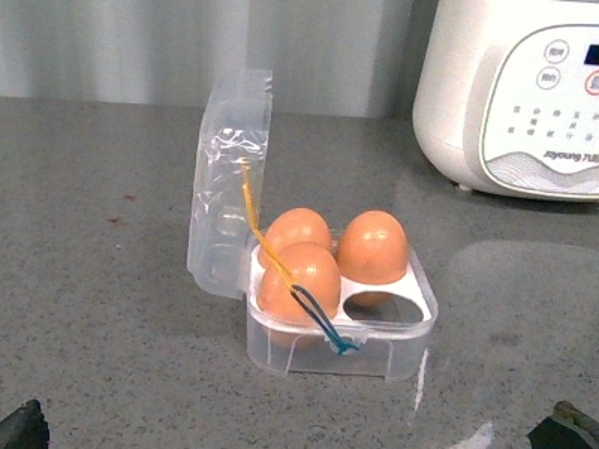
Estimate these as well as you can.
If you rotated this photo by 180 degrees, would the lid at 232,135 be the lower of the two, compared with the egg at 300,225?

yes

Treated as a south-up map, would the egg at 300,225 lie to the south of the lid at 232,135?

no

